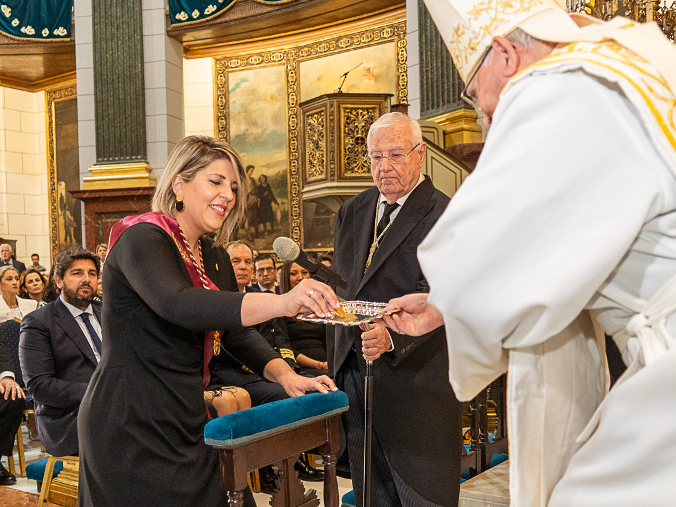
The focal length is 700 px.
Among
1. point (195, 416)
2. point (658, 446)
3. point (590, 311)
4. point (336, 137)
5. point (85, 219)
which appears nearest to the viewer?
point (658, 446)

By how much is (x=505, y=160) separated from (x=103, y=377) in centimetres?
136

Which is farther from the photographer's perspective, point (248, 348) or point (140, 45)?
point (140, 45)

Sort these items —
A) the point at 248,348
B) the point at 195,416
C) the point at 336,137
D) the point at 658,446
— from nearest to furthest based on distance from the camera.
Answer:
1. the point at 658,446
2. the point at 195,416
3. the point at 248,348
4. the point at 336,137

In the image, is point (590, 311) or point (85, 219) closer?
point (590, 311)

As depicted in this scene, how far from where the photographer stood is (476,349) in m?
1.14

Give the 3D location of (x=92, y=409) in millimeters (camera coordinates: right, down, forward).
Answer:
(-676, 431, 1944)

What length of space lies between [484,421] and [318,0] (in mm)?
8081

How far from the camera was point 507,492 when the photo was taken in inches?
116

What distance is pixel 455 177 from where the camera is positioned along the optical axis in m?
6.20

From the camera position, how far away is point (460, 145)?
6.82m

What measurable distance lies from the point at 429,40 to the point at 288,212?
4777mm

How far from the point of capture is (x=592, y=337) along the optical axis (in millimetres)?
1331

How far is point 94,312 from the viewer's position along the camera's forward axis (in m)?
4.30

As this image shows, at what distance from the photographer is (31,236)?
14.5m

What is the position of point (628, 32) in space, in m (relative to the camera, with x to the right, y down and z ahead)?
(0.49, -0.37, 1.17)

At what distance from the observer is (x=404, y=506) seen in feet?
8.18

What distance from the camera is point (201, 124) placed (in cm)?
1261

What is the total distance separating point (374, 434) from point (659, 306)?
170cm

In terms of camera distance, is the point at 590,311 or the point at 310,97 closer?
the point at 590,311

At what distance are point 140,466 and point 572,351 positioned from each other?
4.02 feet

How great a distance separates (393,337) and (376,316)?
1.70ft

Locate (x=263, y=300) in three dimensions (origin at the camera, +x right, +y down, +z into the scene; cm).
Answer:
(-19, 12, 182)
